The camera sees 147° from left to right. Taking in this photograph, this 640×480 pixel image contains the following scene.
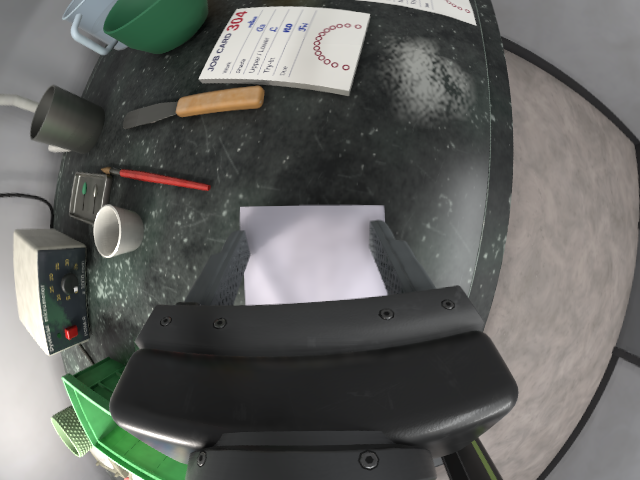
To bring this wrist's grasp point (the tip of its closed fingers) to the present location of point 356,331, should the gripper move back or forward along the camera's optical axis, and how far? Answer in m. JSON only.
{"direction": "back", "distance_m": 0.099}

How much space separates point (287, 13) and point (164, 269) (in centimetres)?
28.5

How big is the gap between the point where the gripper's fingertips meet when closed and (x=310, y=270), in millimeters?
24

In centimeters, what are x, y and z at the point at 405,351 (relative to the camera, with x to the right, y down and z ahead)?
(2.2, 2.8, 5.7)

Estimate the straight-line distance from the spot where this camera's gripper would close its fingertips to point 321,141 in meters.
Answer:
0.08

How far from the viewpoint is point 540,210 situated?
2.791ft

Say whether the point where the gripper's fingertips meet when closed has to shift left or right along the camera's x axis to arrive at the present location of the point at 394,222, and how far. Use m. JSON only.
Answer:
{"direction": "right", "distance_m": 0.065}

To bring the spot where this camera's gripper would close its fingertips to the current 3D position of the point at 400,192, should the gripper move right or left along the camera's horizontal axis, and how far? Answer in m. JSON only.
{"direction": "right", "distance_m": 0.070}

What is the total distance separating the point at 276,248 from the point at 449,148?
0.16 metres

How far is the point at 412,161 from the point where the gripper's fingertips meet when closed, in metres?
0.10

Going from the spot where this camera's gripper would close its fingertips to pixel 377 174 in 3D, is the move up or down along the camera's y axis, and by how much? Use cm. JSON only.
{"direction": "up", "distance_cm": 5.0}

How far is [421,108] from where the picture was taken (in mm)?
180

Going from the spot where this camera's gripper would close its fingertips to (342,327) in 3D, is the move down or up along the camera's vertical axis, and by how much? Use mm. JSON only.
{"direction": "down", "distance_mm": 25}

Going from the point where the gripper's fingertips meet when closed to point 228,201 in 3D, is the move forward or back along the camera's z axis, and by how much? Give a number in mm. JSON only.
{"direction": "forward", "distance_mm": 34}

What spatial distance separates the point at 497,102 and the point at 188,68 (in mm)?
322

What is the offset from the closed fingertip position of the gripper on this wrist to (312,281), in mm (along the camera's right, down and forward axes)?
(3, 30, 10)

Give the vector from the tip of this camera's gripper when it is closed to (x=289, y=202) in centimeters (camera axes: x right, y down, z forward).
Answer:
(-1.6, -2.8, 2.9)

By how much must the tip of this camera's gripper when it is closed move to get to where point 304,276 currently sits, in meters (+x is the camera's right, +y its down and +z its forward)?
(-0.003, 0.027, 0.010)

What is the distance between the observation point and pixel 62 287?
0.17 meters

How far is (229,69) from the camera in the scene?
18.6 cm
